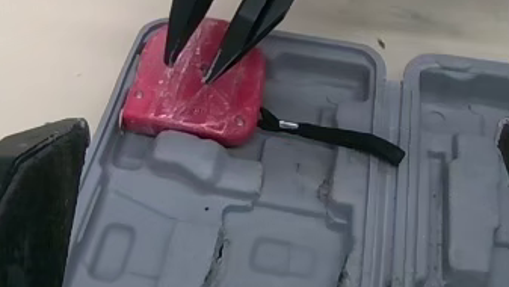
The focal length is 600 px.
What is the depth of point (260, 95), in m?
0.268
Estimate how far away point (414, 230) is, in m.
0.227
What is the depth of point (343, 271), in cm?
22.3
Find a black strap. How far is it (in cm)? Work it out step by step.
Position in the image: (364, 142)
Edge pixels: (260, 116), (404, 155)
Span in the image = sqrt((404 - 260)**2 + (155 - 116)**2) = 149 px
True span ~ 6.4 cm
Depth = focal length * true span / span in the image = 600 * 6.4 / 149 = 25.8 cm
